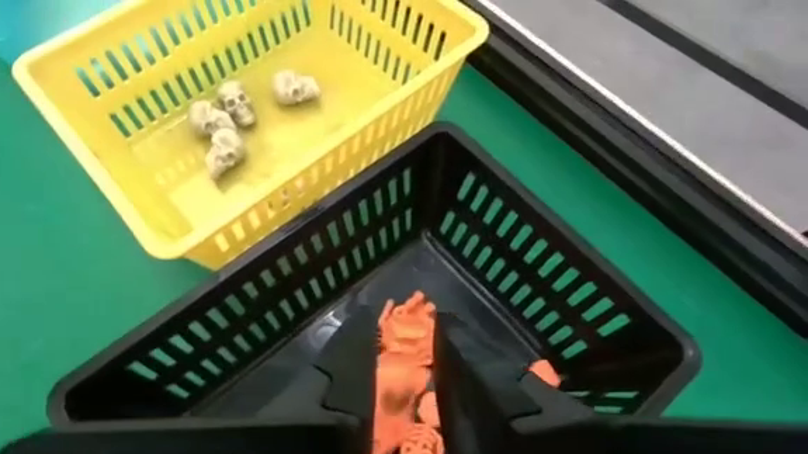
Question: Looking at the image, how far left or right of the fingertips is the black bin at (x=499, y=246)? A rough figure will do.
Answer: To line the gripper up with the black bin at (x=499, y=246), it needs to move 4 cm right.

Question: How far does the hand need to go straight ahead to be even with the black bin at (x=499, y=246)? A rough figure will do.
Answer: Looking down the gripper's axis, the fingertips are behind the black bin at (x=499, y=246) by 7 cm.

